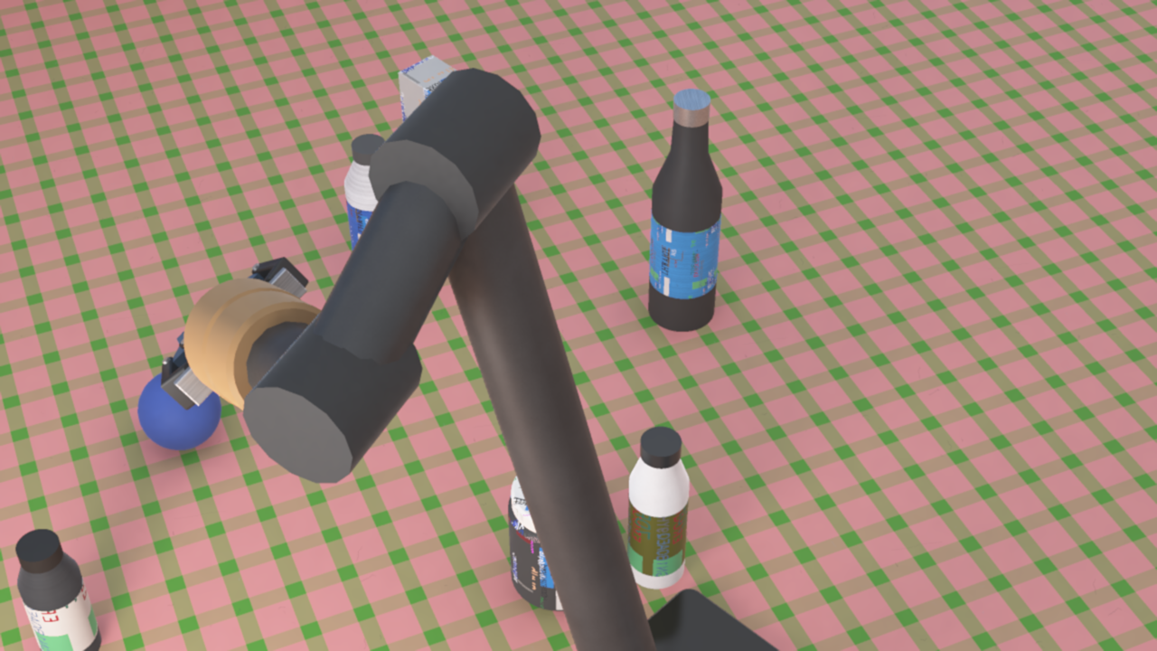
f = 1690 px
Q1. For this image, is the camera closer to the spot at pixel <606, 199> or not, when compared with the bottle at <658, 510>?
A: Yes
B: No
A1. B: No

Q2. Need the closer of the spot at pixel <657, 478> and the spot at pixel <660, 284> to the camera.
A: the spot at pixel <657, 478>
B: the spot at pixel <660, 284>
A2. A: the spot at pixel <657, 478>

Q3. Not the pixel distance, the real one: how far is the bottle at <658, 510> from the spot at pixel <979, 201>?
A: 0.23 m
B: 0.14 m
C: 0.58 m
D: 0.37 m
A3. C: 0.58 m

